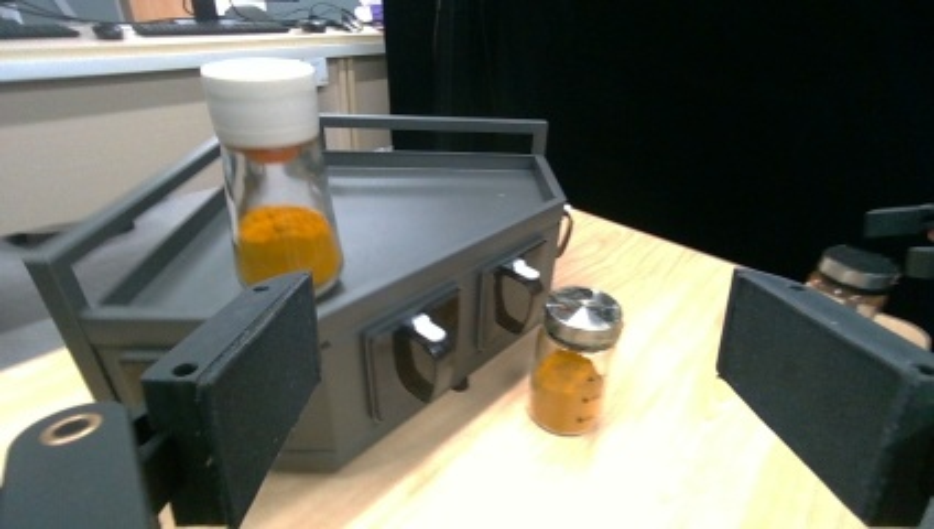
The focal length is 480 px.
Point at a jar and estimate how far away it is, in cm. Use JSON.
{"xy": [582, 327], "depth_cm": 28.2}
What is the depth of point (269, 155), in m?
0.229
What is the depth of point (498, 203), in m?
0.430
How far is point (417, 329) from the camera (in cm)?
26.9
